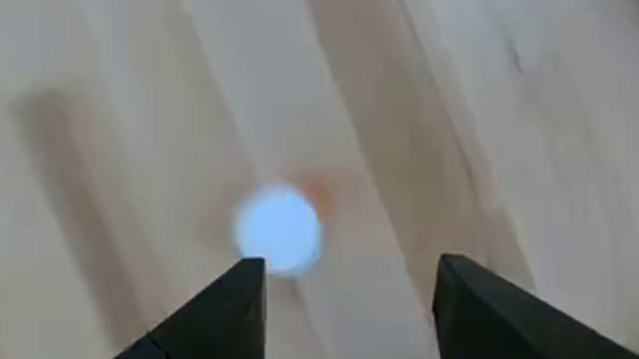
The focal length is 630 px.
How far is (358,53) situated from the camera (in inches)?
9.41

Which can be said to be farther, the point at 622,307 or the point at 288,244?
the point at 622,307

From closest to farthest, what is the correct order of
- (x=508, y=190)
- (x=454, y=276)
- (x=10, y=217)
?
(x=454, y=276), (x=508, y=190), (x=10, y=217)

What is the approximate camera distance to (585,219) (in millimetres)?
237

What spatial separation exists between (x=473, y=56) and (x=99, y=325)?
0.187 m

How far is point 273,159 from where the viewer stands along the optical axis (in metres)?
0.246

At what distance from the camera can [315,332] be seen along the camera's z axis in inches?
9.93

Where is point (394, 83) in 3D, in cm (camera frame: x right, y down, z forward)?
(2.8, -3.6, 23.9)

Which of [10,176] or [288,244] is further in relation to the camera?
[10,176]

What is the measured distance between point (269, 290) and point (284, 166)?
0.166ft

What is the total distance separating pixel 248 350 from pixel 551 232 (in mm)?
184

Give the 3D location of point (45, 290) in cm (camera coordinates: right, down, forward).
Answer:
(-11.7, 4.8, 26.2)

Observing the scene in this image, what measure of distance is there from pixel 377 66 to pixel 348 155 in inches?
1.40

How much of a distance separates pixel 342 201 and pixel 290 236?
0.062m

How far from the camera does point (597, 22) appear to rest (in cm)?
23.0

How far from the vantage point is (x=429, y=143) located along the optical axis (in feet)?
0.787

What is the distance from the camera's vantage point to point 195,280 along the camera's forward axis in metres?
0.255

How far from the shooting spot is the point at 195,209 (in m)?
0.252

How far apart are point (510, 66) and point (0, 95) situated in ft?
0.670

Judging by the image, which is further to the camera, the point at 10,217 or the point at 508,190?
the point at 10,217

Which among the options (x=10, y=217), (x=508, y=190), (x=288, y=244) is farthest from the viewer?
(x=10, y=217)

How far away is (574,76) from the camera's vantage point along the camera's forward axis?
0.763 feet

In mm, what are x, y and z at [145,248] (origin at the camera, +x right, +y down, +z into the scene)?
(-72, 28, 256)
